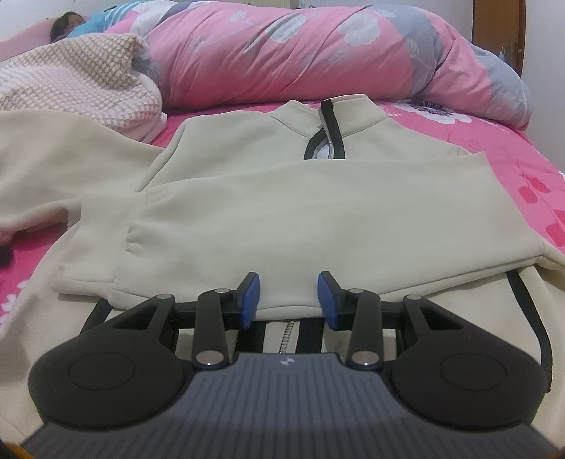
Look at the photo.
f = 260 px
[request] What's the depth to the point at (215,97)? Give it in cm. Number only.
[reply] 43.4
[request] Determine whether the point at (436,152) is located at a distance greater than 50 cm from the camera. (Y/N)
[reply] N
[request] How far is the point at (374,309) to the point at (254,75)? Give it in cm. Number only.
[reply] 44.3
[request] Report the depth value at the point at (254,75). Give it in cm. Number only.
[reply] 40.9
